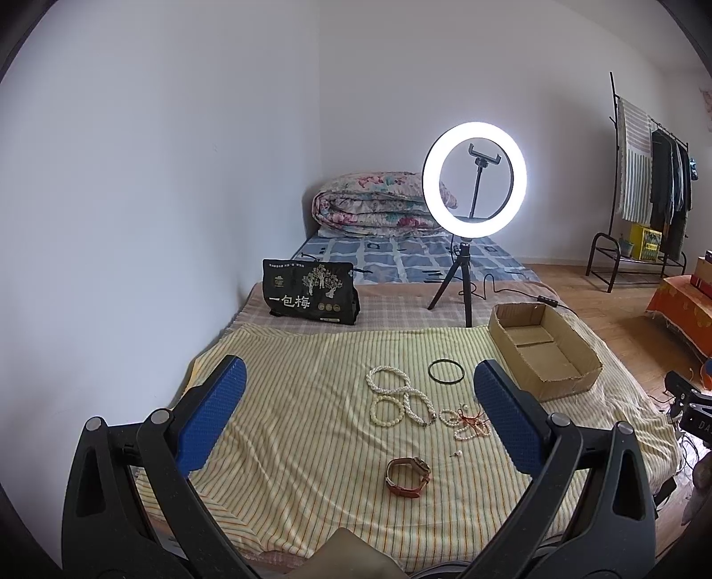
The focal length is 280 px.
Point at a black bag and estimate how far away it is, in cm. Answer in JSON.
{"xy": [312, 292], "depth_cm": 64.2}
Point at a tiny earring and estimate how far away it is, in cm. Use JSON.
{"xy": [459, 454], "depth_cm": 31.4}
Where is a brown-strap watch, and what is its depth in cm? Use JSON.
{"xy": [407, 477], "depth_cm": 29.4}
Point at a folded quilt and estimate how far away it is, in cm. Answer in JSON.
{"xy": [374, 201], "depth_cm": 134.7}
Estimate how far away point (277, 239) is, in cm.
99.9
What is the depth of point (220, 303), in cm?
61.2
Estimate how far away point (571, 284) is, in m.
1.53
